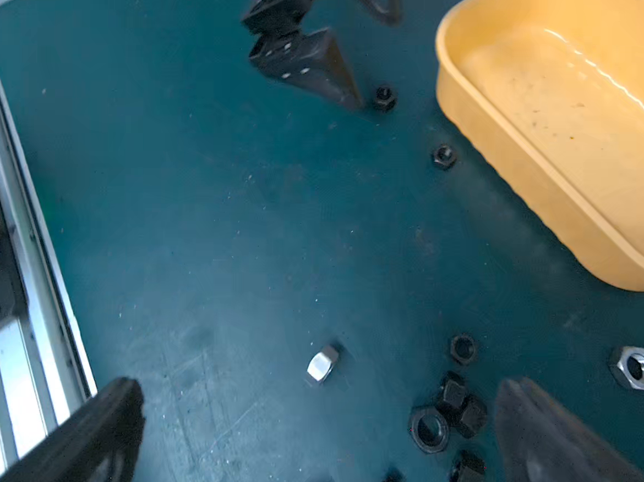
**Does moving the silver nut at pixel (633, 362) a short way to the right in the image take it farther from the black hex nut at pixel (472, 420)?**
yes

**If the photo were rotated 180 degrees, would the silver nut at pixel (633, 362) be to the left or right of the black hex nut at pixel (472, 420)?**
left

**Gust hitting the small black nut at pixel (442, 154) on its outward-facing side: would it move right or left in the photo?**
left

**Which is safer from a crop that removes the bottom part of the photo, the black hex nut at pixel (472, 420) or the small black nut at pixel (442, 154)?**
the small black nut

